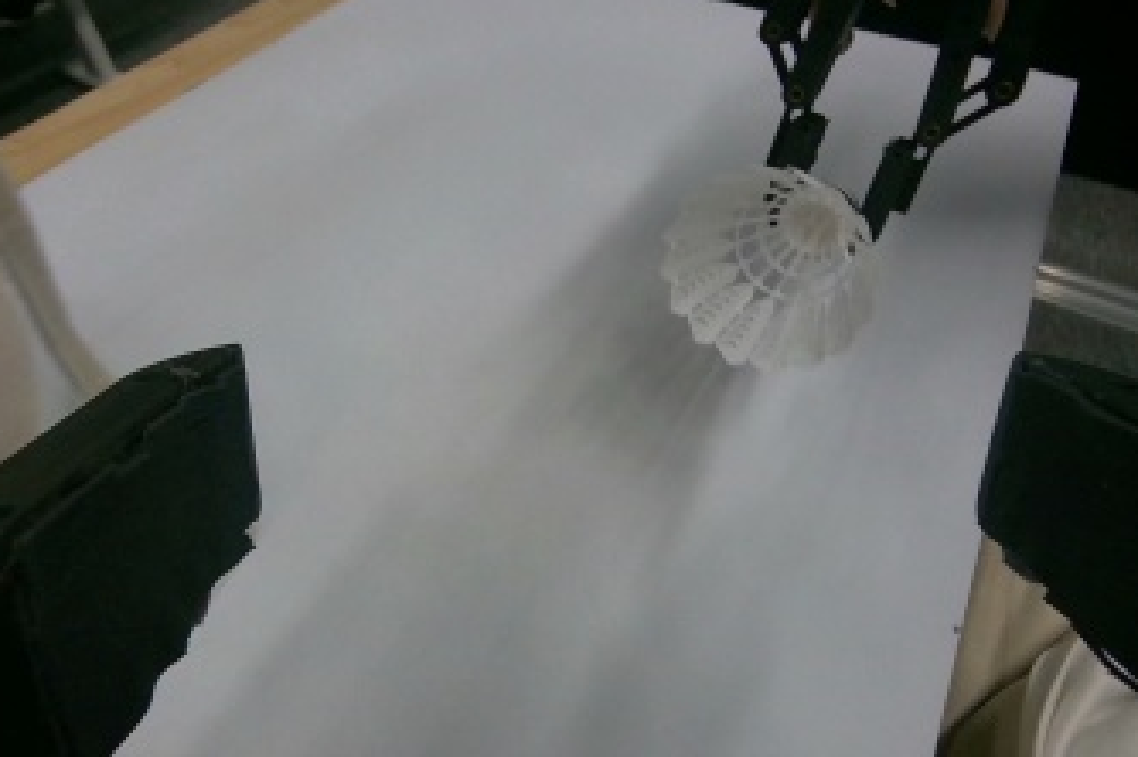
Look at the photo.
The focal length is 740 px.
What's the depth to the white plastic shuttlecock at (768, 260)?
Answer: Depth: 24.0 centimetres.
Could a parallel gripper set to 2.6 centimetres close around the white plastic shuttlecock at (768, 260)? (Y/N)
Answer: N
